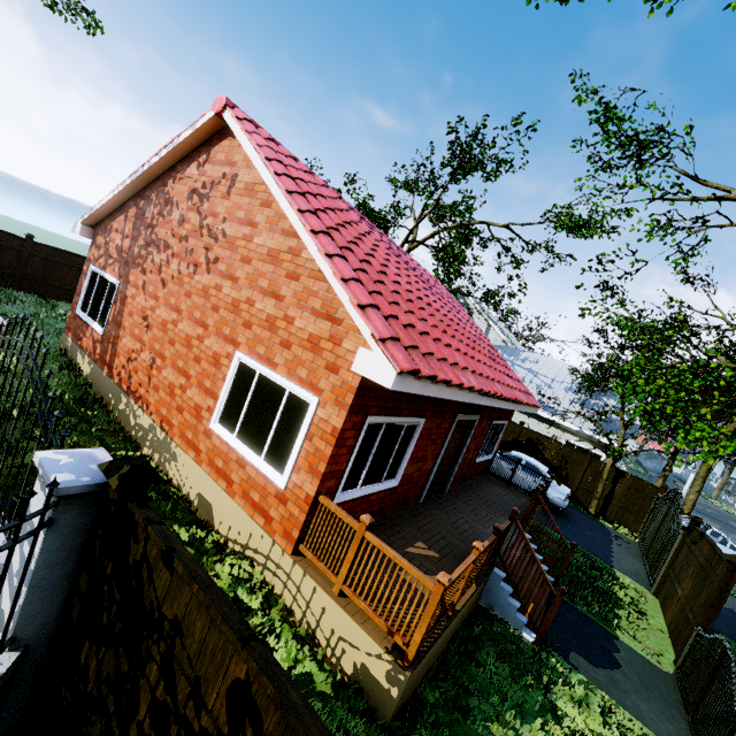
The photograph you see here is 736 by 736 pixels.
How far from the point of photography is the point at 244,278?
6.33 meters

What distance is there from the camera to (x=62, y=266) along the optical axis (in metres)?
15.8

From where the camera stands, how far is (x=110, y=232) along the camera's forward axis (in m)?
9.56

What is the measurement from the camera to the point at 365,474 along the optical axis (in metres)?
5.92

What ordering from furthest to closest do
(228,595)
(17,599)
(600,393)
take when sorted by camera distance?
(600,393) > (228,595) > (17,599)

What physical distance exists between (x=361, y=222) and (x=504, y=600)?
832 centimetres

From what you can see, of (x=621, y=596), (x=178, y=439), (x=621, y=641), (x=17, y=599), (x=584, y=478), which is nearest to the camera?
(x=17, y=599)

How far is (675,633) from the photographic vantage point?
839 cm

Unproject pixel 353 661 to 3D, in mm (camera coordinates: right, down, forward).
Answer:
(-168, 3437, 4305)

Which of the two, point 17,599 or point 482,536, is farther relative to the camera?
point 482,536

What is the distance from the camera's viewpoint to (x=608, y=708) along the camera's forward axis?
224 inches

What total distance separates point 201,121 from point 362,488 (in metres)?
7.59

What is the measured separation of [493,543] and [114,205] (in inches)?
455

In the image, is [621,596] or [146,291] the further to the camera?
[621,596]

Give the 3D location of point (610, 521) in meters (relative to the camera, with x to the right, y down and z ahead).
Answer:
(10.92, 6.92, 16.59)

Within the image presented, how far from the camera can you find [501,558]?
6.85 metres

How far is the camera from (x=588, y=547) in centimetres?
1231

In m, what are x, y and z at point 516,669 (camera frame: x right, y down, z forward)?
(2.23, 4.52, 5.51)

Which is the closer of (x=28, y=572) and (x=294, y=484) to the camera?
(x=28, y=572)

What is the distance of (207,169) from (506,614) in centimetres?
1024

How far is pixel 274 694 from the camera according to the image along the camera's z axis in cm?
162

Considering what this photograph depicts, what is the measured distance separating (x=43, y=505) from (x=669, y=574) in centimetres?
1431

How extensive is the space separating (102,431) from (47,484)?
20.0 ft
